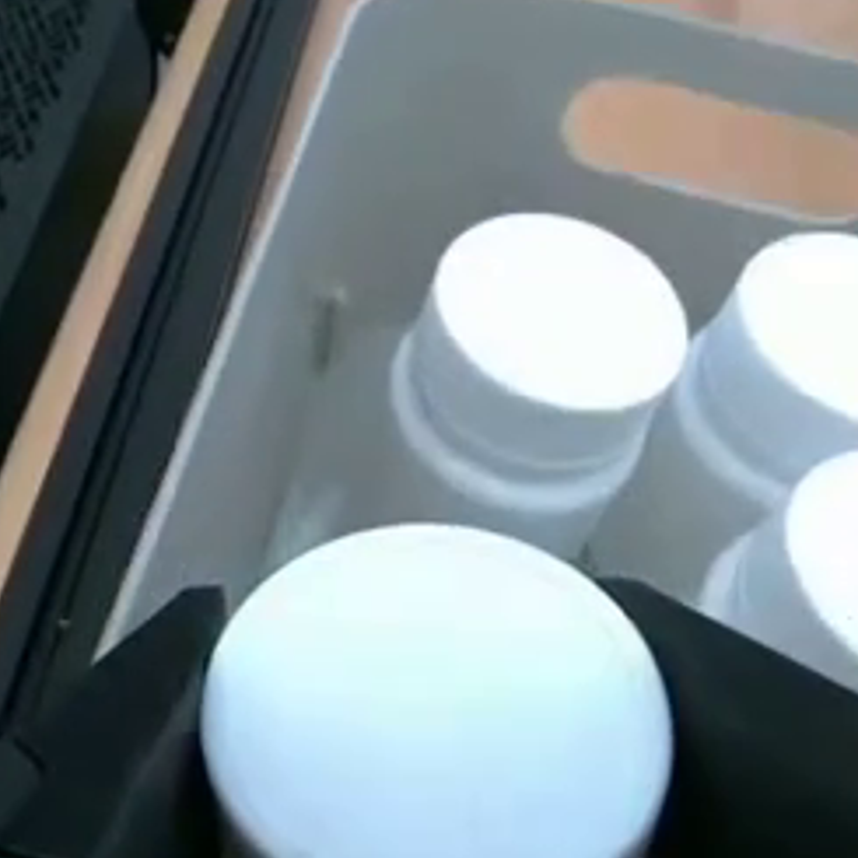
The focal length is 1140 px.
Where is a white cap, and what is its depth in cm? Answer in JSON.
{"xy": [548, 334], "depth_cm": 15.3}
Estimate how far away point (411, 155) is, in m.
0.207
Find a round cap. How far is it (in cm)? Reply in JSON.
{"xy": [842, 351], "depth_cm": 15.7}
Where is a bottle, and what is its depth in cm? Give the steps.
Pixel: (439, 744)
Endpoints: (211, 782), (667, 782)
Span in pixels = 667 − 211 = 456 px
Real span ≈ 3.3 cm
Depth = focal length × real span / span in pixels = 1140 × 3.3 / 456 = 8.2 cm
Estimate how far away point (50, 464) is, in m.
0.206
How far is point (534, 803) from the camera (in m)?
0.080
